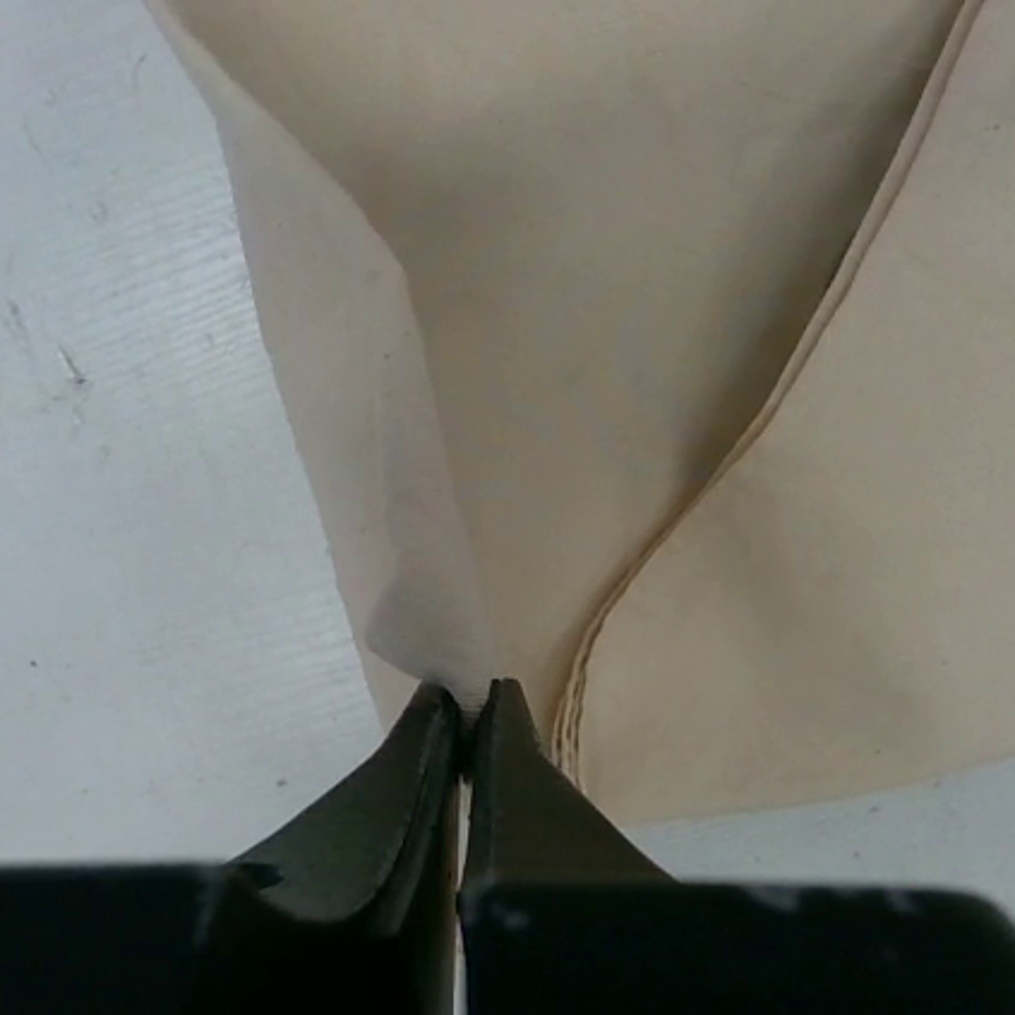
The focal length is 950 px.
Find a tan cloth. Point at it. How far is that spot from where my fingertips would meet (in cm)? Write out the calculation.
Where the fingertips would meet: pixel (481, 695), depth ≈ 14.9 cm
Tan cloth: pixel (989, 538), depth ≈ 25.3 cm
Ahead = object depth - fingertip depth = 25.3 - 14.9 = 10.4 cm
Right of the fingertips ≈ 13.3 cm
Down from the fingertips ≈ -3.0 cm
Distance = √(ahead² + right² + down²) = √(10.4² + 13.3² + (-3.0)²) = 17.1 cm
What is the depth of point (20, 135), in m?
0.249
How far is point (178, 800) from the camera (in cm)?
32.4
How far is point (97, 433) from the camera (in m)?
0.278
